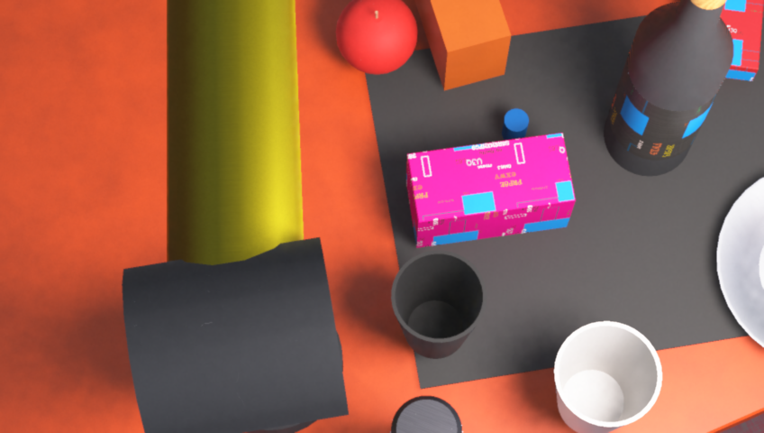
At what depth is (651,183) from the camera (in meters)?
1.43

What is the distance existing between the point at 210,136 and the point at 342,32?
1.995ft

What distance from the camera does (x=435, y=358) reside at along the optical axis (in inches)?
54.36

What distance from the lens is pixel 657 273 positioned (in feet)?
4.61

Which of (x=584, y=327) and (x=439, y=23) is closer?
(x=584, y=327)

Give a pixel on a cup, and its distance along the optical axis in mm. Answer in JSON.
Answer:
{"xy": [438, 301], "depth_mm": 1394}

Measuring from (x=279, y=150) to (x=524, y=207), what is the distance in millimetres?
544

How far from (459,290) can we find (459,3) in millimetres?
241

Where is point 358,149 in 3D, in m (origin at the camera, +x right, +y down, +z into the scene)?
(-0.021, -0.058, 1.444)

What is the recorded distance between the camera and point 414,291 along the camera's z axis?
136.0 cm

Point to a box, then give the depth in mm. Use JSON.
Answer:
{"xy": [489, 189], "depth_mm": 1354}

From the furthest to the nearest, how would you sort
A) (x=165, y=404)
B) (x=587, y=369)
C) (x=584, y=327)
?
(x=587, y=369) > (x=584, y=327) > (x=165, y=404)

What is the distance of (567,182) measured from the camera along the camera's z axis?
135.6cm

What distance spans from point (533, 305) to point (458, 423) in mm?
194

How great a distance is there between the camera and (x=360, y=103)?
145.7 cm

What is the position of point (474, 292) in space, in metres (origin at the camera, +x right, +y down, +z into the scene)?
(0.073, 0.061, 1.325)

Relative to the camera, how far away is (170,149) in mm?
842

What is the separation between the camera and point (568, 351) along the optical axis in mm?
1303

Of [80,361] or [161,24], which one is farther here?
[161,24]
